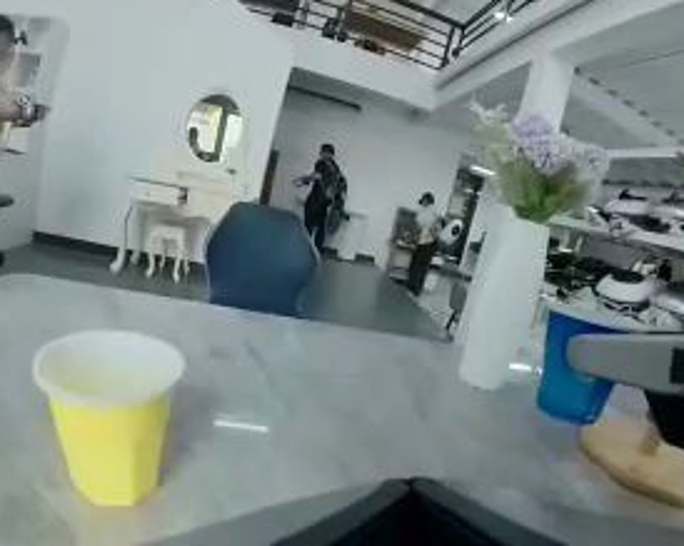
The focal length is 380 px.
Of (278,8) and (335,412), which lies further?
(278,8)

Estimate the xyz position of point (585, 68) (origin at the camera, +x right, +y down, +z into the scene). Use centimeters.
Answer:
(204.1, -183.8, 266.1)

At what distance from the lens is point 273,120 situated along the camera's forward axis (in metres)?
3.11

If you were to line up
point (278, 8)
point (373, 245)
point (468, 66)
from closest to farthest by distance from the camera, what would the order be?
point (468, 66)
point (278, 8)
point (373, 245)

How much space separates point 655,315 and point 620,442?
150.7 cm

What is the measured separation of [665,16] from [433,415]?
7.974 ft

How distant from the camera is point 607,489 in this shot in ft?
0.82

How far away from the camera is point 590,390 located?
212 millimetres

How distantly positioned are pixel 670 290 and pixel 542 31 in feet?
7.24

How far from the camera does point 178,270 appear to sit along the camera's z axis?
9.673 ft

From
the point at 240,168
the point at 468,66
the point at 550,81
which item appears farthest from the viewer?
the point at 468,66

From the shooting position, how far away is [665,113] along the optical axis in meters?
2.70

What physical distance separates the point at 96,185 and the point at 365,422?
135.78 inches

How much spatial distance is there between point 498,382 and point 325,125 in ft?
17.20

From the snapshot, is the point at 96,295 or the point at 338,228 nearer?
the point at 96,295

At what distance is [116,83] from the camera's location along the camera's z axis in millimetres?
2778

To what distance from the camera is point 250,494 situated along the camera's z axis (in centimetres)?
20.6

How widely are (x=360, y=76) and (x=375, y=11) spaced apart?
45.21 inches

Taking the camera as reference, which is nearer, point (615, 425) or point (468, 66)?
point (615, 425)

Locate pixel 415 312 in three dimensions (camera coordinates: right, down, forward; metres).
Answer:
(0.754, 0.410, 3.803)

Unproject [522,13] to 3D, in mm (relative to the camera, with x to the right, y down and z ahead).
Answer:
(1396, -2165, 2543)

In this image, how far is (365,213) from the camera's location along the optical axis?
555.2cm

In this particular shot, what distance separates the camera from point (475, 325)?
1.411ft
